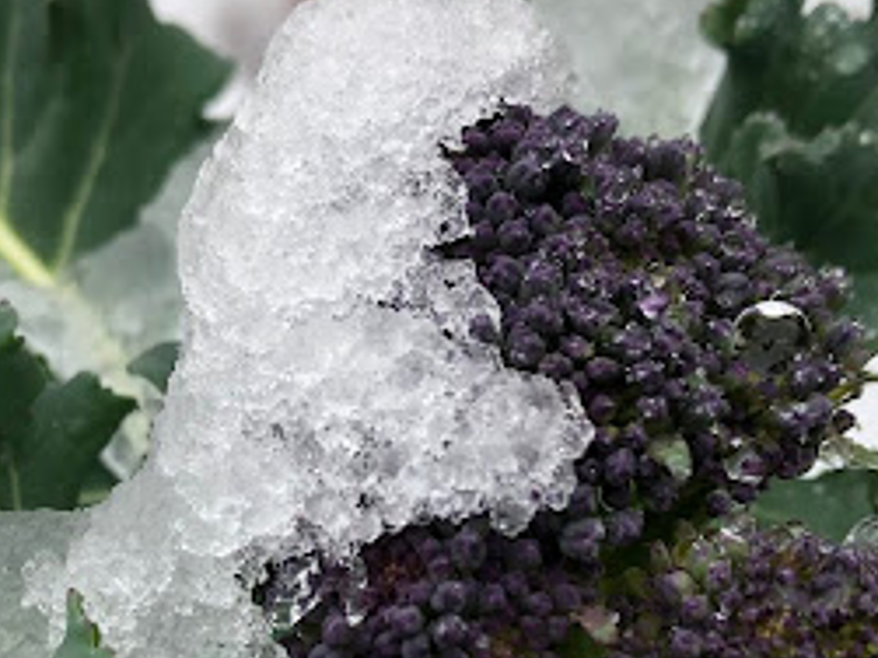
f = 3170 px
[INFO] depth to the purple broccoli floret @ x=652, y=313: 34.5 centimetres
